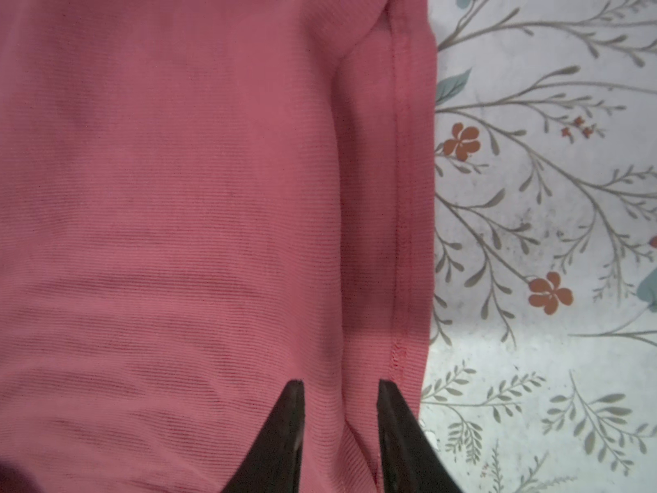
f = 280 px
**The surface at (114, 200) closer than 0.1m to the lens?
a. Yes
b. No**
b

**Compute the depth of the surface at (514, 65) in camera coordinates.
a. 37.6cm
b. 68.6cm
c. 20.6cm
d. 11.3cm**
d

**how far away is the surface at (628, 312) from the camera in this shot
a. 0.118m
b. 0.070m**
a

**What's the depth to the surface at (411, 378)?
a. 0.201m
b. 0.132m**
b

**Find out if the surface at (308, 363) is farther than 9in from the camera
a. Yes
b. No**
b

